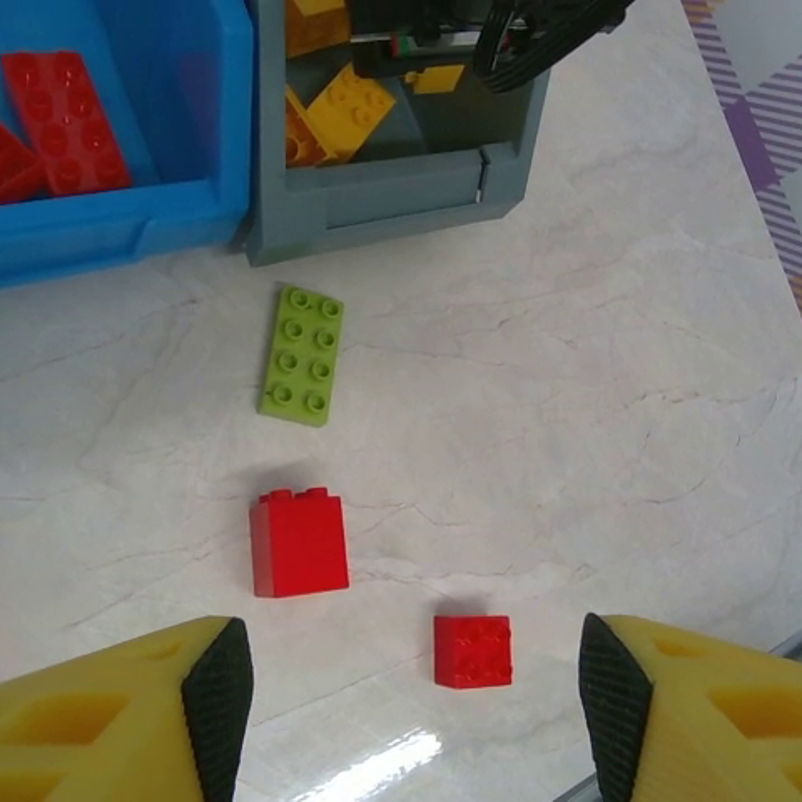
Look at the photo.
> Reading this image like a line of English text, which would you reach first, the green brick near (303, 353) or the small red brick near (473, 650)?
1. the small red brick
2. the green brick
2
> With a dark bar growing down from the image's top, would the small red brick near (473, 650) stay uncovered longer than the green brick near (303, 353)?
1. no
2. yes
2
> To carry something from the small red brick near (473, 650) over to the green brick near (303, 353), which direction in the camera image does the arm travel, right or left?
1. left
2. right
1
